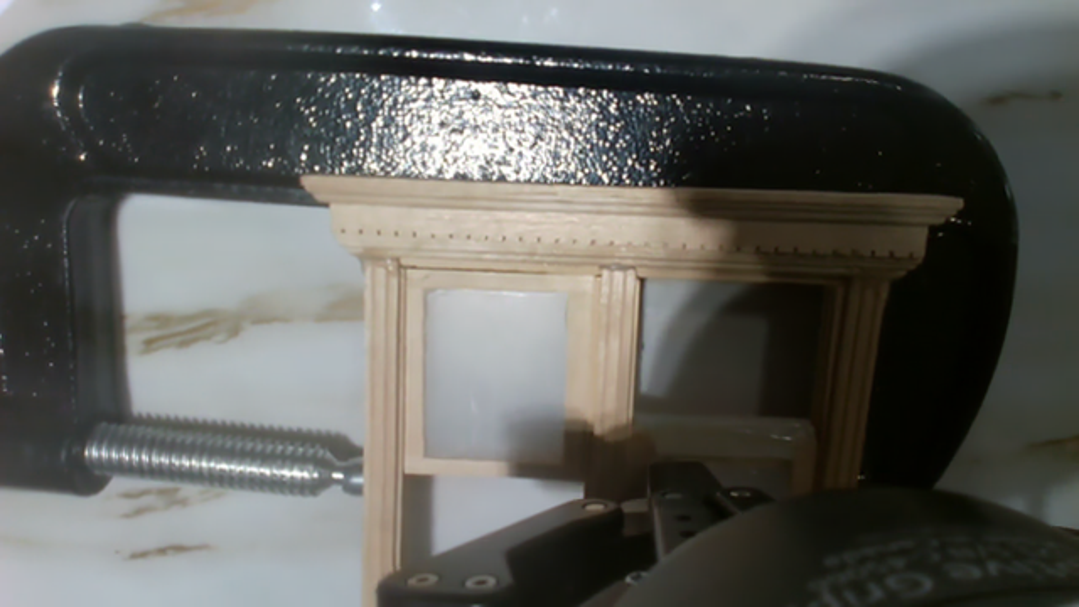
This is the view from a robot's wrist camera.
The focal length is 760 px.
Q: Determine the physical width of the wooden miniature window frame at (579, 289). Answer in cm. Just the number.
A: 5.1
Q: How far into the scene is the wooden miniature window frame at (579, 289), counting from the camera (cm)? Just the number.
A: 20.4
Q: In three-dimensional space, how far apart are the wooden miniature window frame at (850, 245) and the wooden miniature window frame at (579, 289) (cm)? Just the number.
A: 6.8
